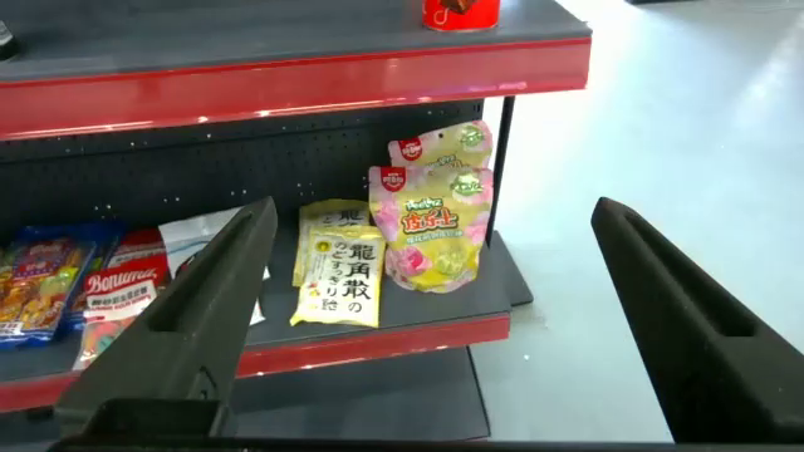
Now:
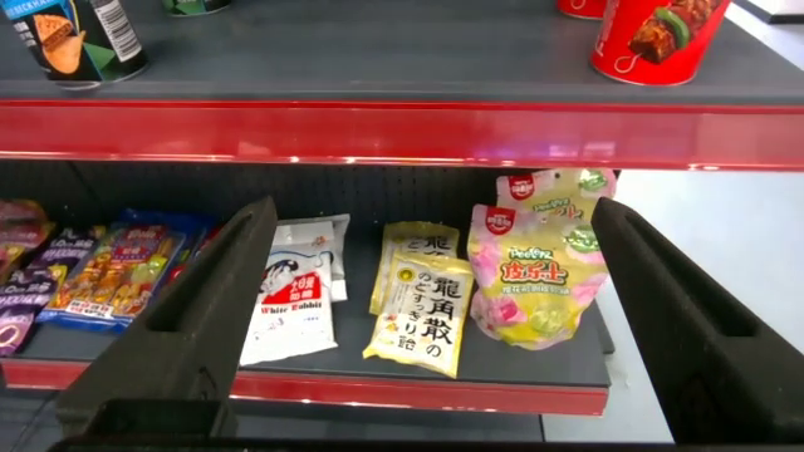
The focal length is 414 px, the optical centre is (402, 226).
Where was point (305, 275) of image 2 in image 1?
hidden
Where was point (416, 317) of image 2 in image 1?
[336, 281]
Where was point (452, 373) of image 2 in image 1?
[374, 324]
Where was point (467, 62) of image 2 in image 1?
[322, 27]
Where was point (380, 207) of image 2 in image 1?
[292, 191]
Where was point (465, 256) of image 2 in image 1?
[373, 220]
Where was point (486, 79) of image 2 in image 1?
[336, 38]
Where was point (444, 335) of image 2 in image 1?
[362, 293]
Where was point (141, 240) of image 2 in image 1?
[46, 254]
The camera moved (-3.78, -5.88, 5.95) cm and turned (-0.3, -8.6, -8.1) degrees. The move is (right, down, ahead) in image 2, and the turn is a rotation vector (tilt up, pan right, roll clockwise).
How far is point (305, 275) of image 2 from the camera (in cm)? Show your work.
Match in image 1: hidden, so can't triangulate
Depth by eye: about 63.6 cm
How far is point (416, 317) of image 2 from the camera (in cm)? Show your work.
Match in image 1: (336, 281)
Lens distortion: small
With the camera's turn undone = (336, 281) rotated by (0.3, 8.6, 8.1) degrees = (392, 273)
Shift in y = 273 - 317 = -44 px
Pixels from centre = 273 - 226 = 47 px
Depth = (focal length * move down - pixels from centre * move ahead) / shift = (414 * (-5.88) - 47 * 5.95) / (-44) = (-2434.32 - 279.65) / (-44) = -2713.97 / (-44) = 61.7 cm
